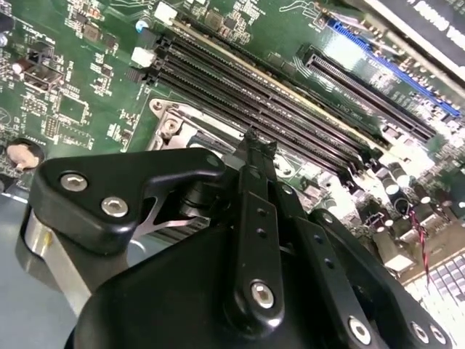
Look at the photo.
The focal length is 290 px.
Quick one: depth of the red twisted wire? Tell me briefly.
Along the camera's viewing axis, the red twisted wire is 7.3 inches out.
